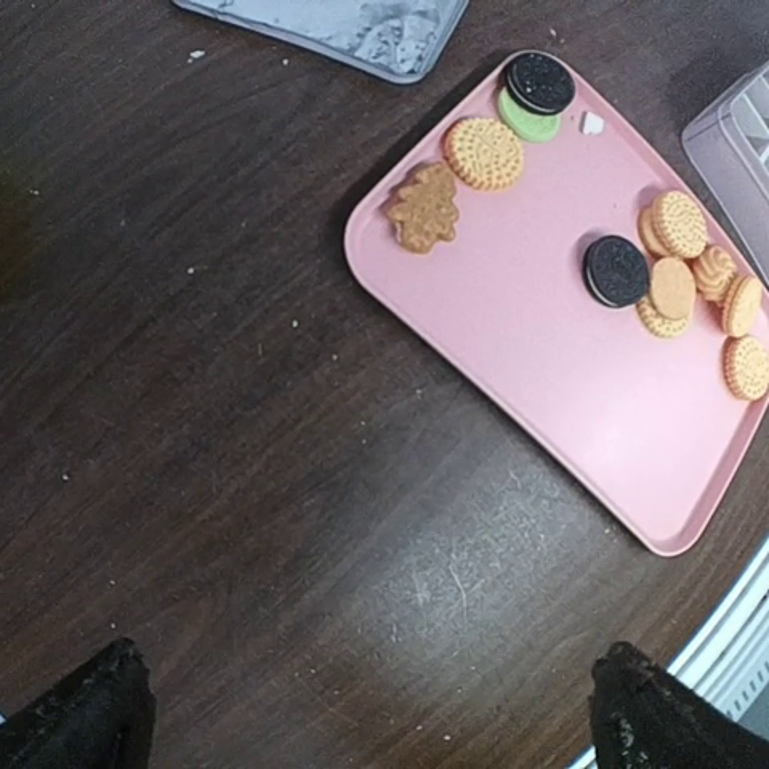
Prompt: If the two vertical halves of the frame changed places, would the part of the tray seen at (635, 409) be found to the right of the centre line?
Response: No

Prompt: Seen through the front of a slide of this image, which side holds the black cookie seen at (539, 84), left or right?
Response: Right

